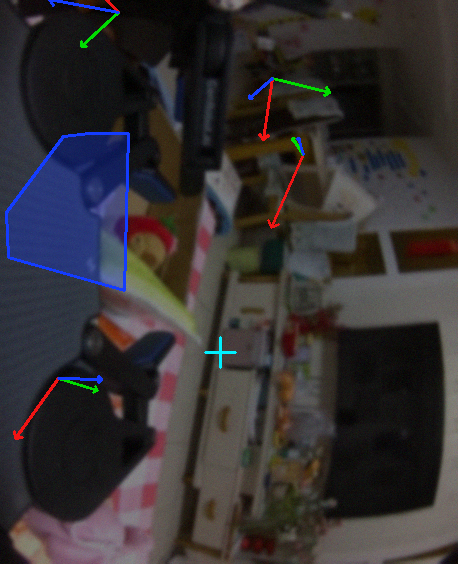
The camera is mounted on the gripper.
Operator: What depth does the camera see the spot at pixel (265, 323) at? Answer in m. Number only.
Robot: 1.36
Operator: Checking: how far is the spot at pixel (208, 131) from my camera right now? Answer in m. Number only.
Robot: 0.12
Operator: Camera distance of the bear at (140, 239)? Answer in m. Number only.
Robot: 0.26
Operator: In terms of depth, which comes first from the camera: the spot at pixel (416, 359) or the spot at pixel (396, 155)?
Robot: spot at pixel (416, 359)
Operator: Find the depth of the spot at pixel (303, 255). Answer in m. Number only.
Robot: 1.74
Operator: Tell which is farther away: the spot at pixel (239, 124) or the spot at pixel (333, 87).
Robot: spot at pixel (333, 87)
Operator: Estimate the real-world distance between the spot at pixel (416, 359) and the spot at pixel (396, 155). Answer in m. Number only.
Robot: 2.13
